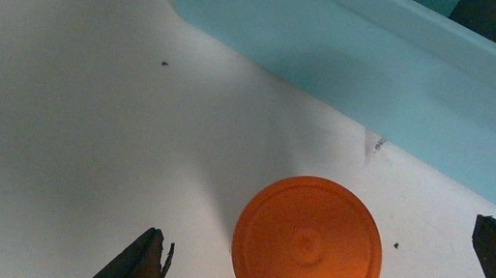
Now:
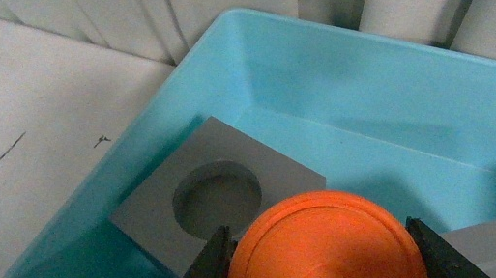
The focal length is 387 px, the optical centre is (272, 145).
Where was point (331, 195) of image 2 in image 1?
moved
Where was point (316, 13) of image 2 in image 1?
out of view
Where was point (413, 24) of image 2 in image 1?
out of view
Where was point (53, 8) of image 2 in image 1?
out of view
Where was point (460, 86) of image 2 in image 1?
out of view
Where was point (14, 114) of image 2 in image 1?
out of view
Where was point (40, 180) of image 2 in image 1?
out of view
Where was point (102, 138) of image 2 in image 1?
out of view
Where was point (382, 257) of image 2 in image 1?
moved
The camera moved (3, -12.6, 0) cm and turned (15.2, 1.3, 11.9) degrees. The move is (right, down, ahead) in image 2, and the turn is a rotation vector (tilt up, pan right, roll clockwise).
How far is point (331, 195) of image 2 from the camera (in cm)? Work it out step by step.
Match in image 1: it moved, so can't triangulate
Depth by eye ≈ 9.1 cm
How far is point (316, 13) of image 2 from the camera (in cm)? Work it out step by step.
Match in image 1: out of view, so can't triangulate
Depth by eye ≈ 29.1 cm
